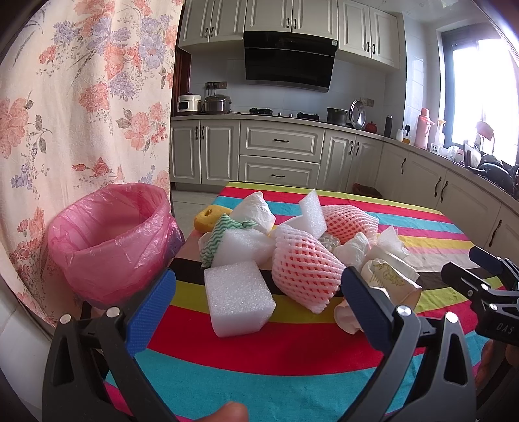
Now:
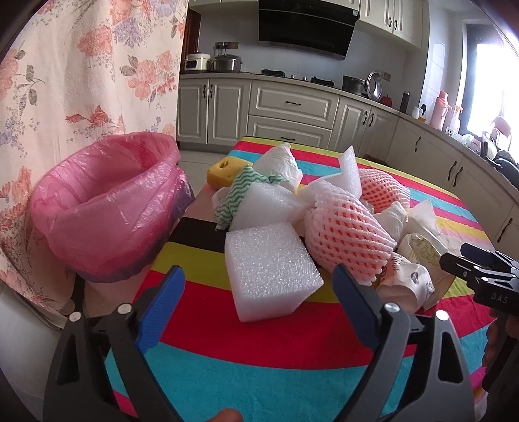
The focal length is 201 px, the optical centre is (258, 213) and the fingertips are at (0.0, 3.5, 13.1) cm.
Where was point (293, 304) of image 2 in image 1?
[256, 322]
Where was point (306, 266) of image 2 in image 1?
[262, 293]
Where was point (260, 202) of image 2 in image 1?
[232, 245]
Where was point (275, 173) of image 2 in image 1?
[248, 219]
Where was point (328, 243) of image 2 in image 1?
[285, 275]
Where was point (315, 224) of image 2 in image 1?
[275, 261]
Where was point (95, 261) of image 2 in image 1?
[103, 291]
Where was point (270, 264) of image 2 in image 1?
[234, 291]
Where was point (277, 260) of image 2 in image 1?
[240, 289]
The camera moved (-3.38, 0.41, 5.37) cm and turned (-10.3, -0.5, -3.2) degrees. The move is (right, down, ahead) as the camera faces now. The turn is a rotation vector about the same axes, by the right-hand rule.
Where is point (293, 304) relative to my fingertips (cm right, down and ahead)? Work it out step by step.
Match in image 1: (256, 322)
Lens distortion: too large to triangulate
Estimated depth ≈ 14.5 cm
Right of the camera ≈ 2.7 cm
Down from the camera ≈ 7.1 cm
Offset = (right, down, depth) - fingertips = (2.7, 7.1, 14.5) - (0.0, 3.5, 13.1) = (2.7, 3.6, 1.4) cm
Between the fingers? no
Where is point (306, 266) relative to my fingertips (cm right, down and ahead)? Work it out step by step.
Match in image 1: (262, 293)
Lens distortion: small
Corrected for the turn = (262, 293) rotated by (10.3, 0.5, 3.2) degrees = (260, 254)
Parallax in x = 260 - 306 = -46 px
Pixels from centre = 260 - 258 = 2 px
Depth = (focal length × move right - pixels from centre × move ahead) / parallax = (201 × (-3.38) - 2 × 5.37) / (-46) = (-679.38 - 10.74) / (-46) = -690.12 / (-46) = 15.0 cm
Right of the camera ≈ 3.7 cm
Down from the camera ≈ 4.2 cm
Offset = (right, down, depth) - fingertips = (3.7, 4.2, 15.0) - (0.0, 3.5, 13.1) = (3.7, 0.7, 1.9) cm
Between the fingers? no
